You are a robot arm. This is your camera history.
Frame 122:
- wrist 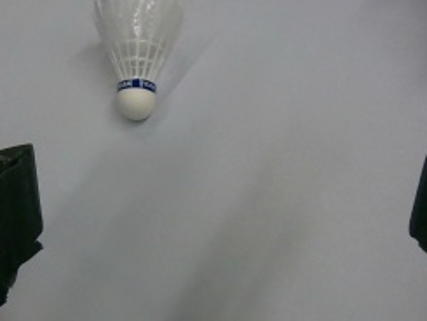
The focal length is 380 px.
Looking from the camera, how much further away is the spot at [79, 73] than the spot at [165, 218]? 1.8 inches
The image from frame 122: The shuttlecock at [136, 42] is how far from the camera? 9.4 inches
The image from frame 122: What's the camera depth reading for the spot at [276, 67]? 11.1 inches
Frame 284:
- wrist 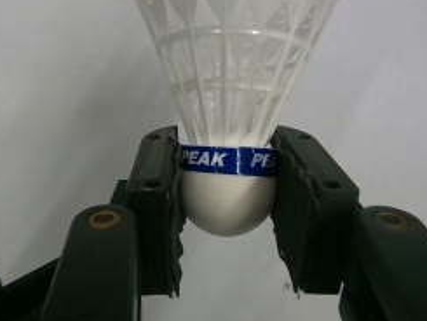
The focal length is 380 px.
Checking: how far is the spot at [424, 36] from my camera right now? 7.9 inches
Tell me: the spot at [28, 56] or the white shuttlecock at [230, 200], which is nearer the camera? the white shuttlecock at [230, 200]
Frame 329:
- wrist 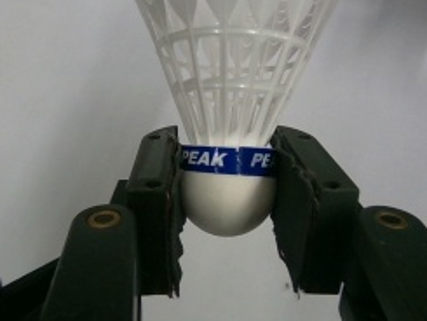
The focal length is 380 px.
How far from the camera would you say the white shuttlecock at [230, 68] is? 2.8 inches
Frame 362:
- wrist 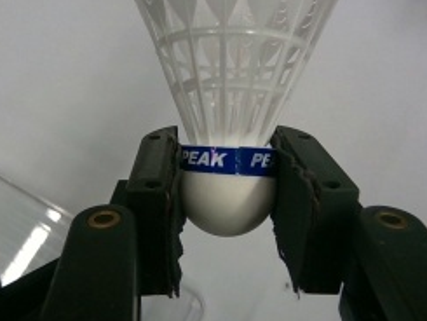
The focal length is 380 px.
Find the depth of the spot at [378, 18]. 13.0 inches
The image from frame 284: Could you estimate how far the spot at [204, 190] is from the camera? 3.2 inches
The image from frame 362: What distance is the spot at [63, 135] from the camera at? 11.4 inches
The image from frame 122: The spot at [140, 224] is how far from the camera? 8.8 inches
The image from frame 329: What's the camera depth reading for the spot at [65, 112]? 9.8 inches
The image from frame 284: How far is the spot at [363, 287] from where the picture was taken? 2.8 inches
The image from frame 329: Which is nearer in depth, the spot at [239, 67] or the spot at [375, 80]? the spot at [239, 67]
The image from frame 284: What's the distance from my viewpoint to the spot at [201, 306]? 6.4 inches
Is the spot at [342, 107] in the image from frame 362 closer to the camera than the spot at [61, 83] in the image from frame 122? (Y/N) N
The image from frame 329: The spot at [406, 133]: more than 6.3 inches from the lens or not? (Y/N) Y
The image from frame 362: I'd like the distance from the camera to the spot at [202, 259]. 10.9 inches
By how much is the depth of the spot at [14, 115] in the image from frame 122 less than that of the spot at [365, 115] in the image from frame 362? 2.2 inches
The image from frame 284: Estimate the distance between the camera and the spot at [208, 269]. 6.6 inches
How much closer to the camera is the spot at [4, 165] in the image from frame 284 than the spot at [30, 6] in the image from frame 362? 5.9 inches
